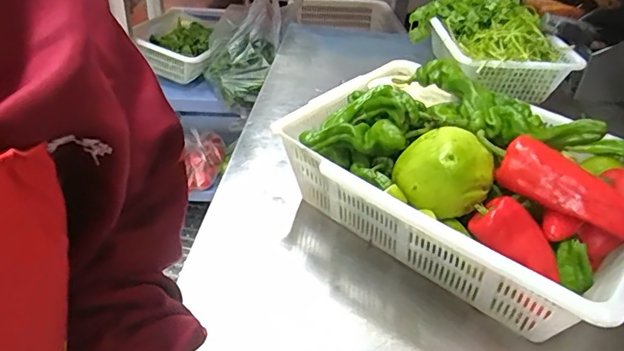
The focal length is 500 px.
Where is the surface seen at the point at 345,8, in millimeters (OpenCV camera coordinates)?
(120, -602, 1813)

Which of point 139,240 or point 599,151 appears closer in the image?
point 139,240

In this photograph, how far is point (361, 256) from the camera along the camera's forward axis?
1.870ft

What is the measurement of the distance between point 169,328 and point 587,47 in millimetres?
907

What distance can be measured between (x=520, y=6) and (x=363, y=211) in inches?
27.39

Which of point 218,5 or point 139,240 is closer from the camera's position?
point 139,240

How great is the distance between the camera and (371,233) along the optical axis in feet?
1.859

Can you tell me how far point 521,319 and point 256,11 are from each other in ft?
3.511

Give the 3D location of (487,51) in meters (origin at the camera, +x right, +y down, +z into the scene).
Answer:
(0.298, -0.211, 0.871)

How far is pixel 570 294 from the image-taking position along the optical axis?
0.407 meters

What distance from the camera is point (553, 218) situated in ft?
1.585

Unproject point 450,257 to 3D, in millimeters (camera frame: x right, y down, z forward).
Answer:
(136, 81, 496)

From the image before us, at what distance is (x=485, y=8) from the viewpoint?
3.261 ft

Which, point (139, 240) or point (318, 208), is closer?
point (139, 240)

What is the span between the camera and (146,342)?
305 mm

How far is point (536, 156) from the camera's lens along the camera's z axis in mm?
482

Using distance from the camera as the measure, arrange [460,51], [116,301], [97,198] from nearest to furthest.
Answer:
[97,198] → [116,301] → [460,51]

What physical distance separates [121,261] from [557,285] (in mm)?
335

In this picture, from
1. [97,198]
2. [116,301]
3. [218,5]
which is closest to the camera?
[97,198]

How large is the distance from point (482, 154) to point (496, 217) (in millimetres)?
64

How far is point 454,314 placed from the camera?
0.530 metres

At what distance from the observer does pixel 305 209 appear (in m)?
0.624

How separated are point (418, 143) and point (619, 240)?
208mm
